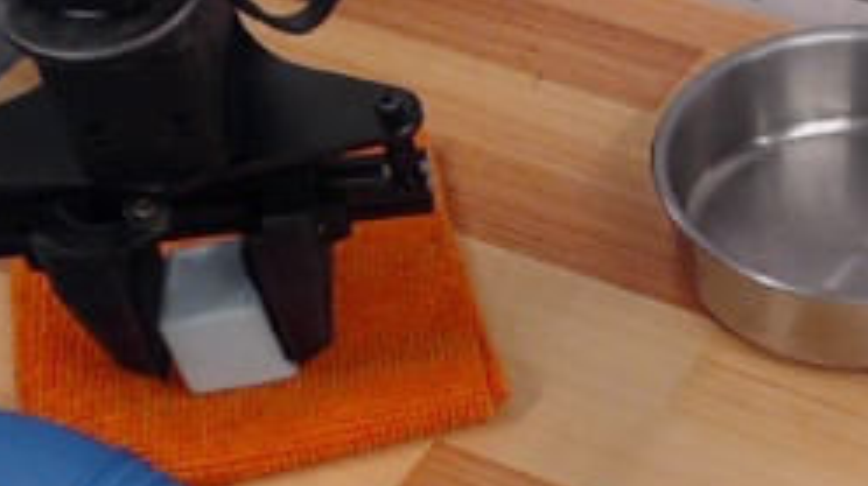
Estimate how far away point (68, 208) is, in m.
0.431
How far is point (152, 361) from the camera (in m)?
0.464
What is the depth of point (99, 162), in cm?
41.2
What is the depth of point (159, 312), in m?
0.475
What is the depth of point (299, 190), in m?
0.432
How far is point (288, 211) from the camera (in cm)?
43.0
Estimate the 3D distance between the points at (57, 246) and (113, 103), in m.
0.044
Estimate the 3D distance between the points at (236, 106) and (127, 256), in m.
0.051
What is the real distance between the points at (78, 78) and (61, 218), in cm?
4.7
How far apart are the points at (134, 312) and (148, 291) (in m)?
0.015
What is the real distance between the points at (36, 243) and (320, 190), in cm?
5.8
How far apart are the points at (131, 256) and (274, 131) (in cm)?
5.5
